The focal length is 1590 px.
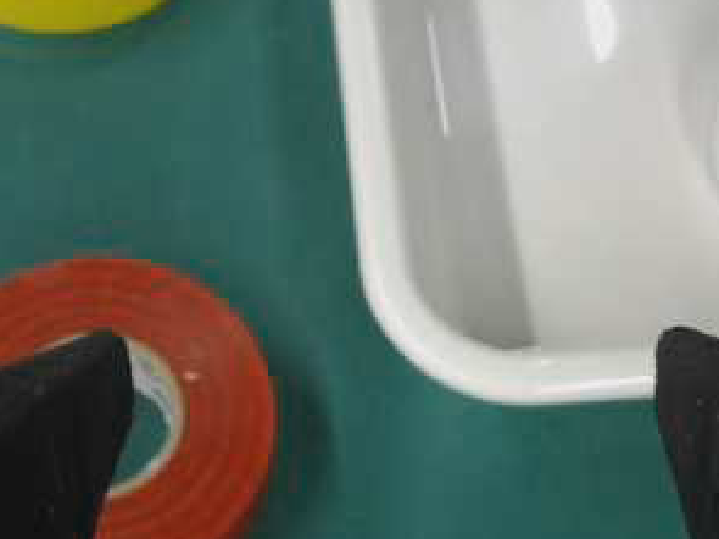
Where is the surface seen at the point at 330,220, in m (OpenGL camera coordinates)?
(-0.007, 0.011, -0.372)

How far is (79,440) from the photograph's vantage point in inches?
5.49

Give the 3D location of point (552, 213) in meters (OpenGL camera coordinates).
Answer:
(0.046, 0.013, -0.374)

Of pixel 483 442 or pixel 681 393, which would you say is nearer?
pixel 681 393

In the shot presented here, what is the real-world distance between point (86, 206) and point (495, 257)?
0.095 meters

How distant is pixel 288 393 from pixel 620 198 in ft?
0.307

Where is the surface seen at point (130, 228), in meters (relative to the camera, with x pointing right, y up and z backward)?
(-0.053, 0.009, -0.367)

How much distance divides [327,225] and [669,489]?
0.324 ft

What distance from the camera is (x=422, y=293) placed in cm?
32.4

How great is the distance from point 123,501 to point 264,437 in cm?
3.1

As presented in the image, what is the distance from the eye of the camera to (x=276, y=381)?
13.83 inches

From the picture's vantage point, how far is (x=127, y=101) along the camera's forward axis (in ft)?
1.257

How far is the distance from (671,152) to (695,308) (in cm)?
4.2

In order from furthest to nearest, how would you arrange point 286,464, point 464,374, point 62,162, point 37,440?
1. point 62,162
2. point 286,464
3. point 464,374
4. point 37,440

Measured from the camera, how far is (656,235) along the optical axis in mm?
374

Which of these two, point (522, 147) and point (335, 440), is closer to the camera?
point (335, 440)

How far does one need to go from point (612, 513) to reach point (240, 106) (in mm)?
132

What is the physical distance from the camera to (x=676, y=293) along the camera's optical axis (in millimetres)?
367

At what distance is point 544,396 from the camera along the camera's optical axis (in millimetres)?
311

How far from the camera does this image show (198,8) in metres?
0.397

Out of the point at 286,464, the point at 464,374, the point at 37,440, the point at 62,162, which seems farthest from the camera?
the point at 62,162

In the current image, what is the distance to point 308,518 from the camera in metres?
0.337

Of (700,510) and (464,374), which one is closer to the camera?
(700,510)
